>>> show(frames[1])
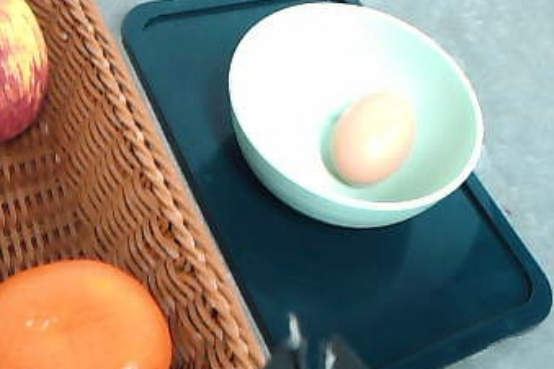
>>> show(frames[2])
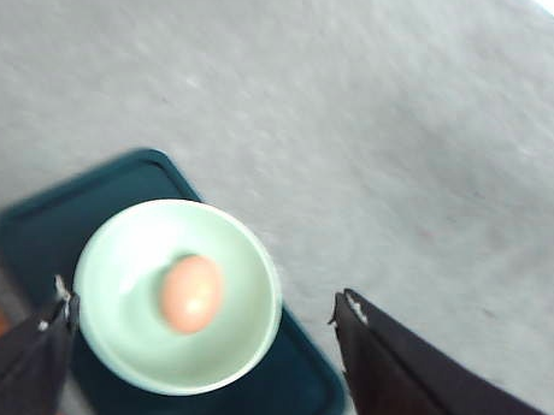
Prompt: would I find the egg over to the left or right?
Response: Left.

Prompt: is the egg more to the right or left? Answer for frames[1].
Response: Right.

